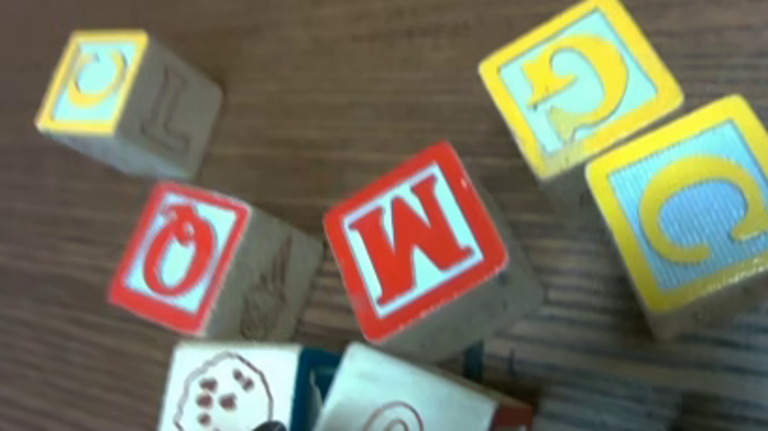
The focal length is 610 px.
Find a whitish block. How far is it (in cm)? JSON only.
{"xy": [220, 265], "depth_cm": 12.8}
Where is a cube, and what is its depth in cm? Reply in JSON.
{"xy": [716, 223], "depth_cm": 9.8}
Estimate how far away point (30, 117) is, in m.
0.21
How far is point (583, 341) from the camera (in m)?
0.13
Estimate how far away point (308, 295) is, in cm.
15.5
